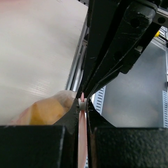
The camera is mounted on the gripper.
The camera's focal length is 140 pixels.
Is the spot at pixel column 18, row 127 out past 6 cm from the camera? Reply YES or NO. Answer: NO.
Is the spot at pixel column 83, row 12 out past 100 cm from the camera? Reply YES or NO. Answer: NO.
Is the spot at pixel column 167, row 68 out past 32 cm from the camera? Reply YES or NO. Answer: YES.
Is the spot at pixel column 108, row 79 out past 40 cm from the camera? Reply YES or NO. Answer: NO.
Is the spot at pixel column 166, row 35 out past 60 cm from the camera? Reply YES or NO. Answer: YES.
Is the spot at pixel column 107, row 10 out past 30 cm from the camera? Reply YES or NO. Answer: NO.
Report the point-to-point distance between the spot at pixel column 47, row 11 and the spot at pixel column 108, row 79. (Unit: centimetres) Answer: 49.7
